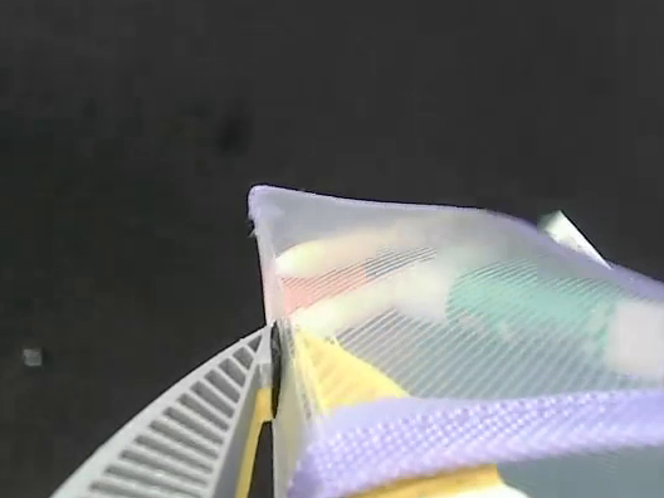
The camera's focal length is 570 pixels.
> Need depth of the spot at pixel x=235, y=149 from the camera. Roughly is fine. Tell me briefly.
Maybe 27 cm.
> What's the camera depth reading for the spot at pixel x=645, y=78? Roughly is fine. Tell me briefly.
Roughly 32 cm.
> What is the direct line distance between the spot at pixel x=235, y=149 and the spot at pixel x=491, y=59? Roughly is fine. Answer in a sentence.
It's about 14 cm.
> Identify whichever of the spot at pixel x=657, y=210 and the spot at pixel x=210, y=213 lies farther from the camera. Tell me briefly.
the spot at pixel x=657, y=210
